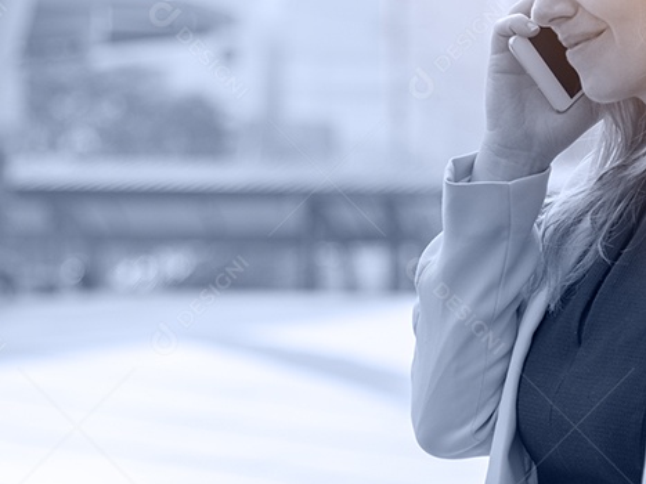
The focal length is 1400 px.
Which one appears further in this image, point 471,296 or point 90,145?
point 90,145

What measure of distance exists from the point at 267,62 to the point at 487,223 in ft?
80.1

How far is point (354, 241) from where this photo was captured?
25165 mm

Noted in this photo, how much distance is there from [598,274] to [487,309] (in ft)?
0.42

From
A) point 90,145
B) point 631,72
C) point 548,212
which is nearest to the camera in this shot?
point 631,72

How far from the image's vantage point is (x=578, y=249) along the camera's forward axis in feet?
4.91

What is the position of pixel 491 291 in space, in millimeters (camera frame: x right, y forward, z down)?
(179, 1491, 52)

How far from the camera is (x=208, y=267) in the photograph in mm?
24880

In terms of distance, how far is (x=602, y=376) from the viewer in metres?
1.34

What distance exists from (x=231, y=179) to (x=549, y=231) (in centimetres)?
2372

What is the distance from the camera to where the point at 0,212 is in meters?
18.3

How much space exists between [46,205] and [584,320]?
24021 mm

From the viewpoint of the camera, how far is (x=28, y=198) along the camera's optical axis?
2463 centimetres

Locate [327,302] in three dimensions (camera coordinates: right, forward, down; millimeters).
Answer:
(57, 19449, 829)

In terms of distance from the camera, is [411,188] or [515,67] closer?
[515,67]

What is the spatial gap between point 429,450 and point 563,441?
267 mm

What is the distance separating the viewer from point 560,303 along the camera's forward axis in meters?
1.47

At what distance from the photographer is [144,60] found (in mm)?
23750

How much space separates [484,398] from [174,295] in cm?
1995

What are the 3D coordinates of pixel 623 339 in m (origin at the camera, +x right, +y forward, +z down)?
(0.29, 1.34, 0.09)

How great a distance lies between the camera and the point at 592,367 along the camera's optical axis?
136 cm

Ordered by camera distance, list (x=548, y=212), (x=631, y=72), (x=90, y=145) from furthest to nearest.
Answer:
1. (x=90, y=145)
2. (x=548, y=212)
3. (x=631, y=72)

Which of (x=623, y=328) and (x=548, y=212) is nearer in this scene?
(x=623, y=328)
